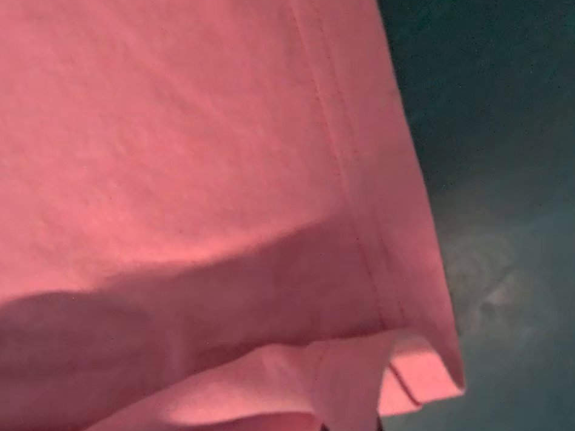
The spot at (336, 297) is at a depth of 12.7 centimetres.
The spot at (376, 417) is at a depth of 8.7 centimetres.
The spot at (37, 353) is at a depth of 14.6 centimetres.
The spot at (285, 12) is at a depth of 10.4 centimetres.
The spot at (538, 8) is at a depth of 9.4 centimetres.
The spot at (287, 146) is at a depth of 11.5 centimetres.
